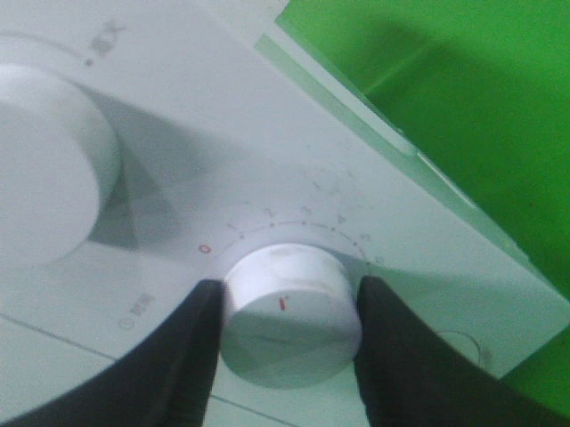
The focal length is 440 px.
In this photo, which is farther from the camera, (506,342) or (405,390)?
(506,342)

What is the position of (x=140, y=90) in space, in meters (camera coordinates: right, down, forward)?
(-0.031, -0.023, 0.094)

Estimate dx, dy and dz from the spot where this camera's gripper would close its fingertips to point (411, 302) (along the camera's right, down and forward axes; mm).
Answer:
(36, -1, 9)

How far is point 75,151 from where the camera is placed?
0.08m

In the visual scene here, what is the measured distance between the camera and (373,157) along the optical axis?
10.7 cm

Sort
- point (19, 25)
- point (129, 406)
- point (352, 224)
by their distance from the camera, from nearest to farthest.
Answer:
point (129, 406), point (19, 25), point (352, 224)

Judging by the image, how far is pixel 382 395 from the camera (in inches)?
3.85

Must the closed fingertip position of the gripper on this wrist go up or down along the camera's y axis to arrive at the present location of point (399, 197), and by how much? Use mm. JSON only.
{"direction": "up", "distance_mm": 31}

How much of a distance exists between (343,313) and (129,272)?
56 mm

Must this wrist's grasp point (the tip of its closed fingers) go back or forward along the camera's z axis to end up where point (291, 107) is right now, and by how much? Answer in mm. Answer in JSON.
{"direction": "back", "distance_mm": 21}

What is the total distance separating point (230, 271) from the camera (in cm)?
11.7

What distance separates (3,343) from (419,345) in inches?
4.40

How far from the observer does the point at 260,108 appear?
0.10 m

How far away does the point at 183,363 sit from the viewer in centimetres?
7.6

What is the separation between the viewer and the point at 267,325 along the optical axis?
106 millimetres

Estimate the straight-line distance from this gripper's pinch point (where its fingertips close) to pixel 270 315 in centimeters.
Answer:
1.6

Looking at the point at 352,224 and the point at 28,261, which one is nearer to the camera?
the point at 28,261

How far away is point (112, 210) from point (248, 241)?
3.4cm

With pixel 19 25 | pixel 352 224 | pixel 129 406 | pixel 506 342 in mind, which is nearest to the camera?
pixel 129 406

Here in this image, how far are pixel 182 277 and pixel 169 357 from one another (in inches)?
1.69

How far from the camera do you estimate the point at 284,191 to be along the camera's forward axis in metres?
0.11

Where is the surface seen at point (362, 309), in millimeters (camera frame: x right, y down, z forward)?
(19, 28, 113)

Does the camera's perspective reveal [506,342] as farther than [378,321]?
Yes

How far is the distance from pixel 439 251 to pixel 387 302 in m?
0.02

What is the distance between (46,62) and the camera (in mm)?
90

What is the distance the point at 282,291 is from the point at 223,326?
0.02 m

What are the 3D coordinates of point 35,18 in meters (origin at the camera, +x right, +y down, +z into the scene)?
(-0.048, -0.034, 0.086)
